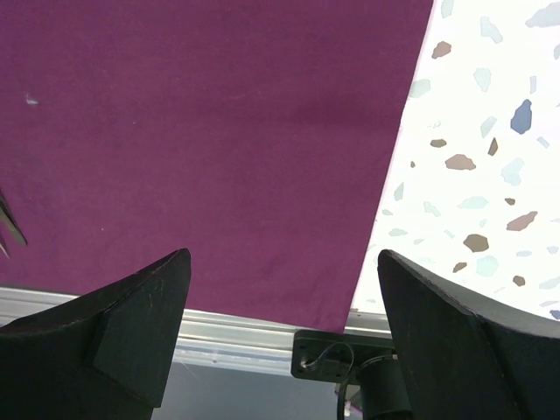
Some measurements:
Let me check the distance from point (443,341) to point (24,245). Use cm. 36.1 centimetres
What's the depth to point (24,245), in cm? 31.3 centimetres
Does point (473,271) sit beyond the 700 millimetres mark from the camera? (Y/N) N
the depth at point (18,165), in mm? 267 millimetres
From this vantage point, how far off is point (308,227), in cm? 27.3 centimetres
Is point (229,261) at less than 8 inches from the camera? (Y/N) N
